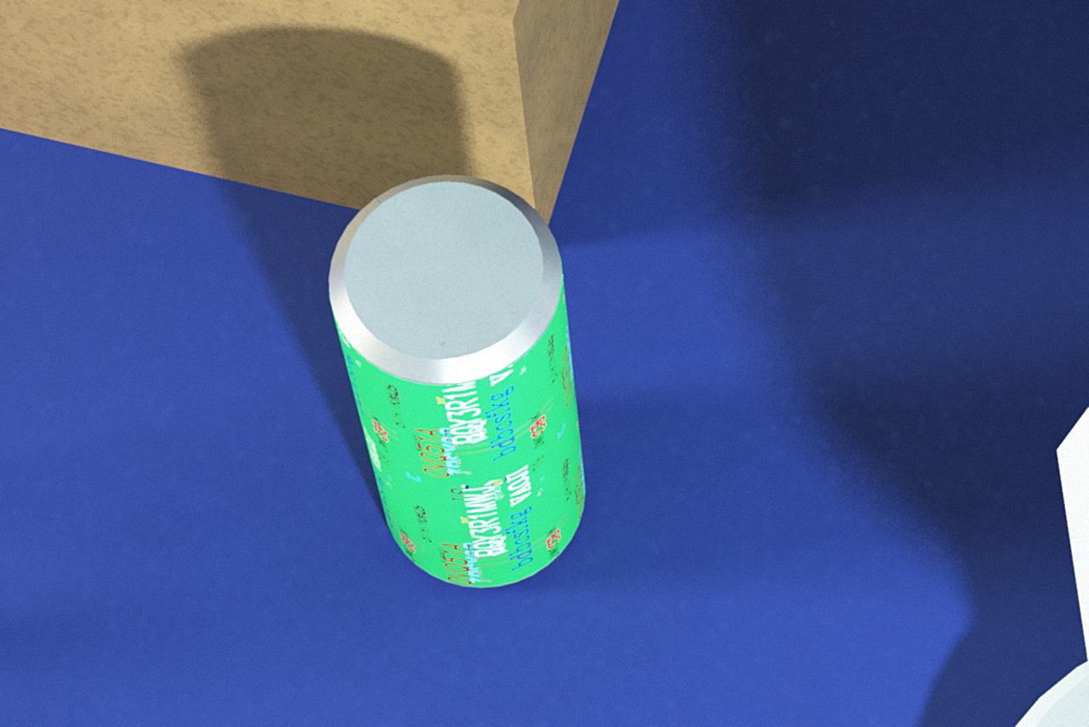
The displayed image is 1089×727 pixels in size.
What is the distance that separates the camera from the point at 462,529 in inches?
30.83

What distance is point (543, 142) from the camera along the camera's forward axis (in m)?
0.83

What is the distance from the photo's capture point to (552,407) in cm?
74.6

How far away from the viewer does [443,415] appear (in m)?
0.72

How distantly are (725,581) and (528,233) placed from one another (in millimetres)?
145

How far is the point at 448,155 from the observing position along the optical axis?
2.719 ft

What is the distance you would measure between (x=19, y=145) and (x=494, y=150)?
0.495ft

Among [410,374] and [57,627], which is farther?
[57,627]

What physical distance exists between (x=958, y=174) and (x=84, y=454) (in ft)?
0.82

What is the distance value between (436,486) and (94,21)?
0.520 ft

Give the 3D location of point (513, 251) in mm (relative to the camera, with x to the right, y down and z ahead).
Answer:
(-7, -25, 714)

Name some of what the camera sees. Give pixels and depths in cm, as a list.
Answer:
- can (463, 376): 70.5 cm

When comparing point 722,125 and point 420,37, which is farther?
point 722,125

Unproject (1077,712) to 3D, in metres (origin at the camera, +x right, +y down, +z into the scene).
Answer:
(0.129, 0.084, 0.764)

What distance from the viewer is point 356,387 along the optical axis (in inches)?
29.12

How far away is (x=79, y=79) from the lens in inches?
33.44

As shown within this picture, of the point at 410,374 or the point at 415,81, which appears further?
the point at 415,81

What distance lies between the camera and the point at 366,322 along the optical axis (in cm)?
70.8
